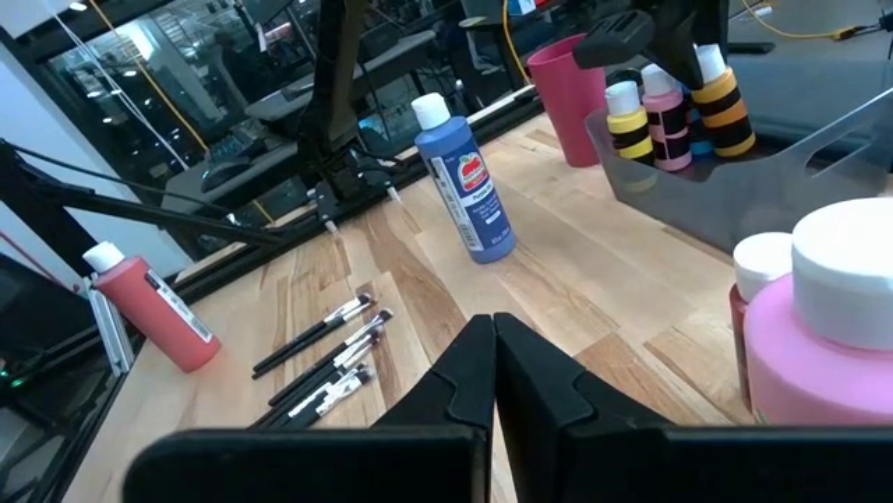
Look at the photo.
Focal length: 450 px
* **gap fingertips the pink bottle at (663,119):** 38.1 cm
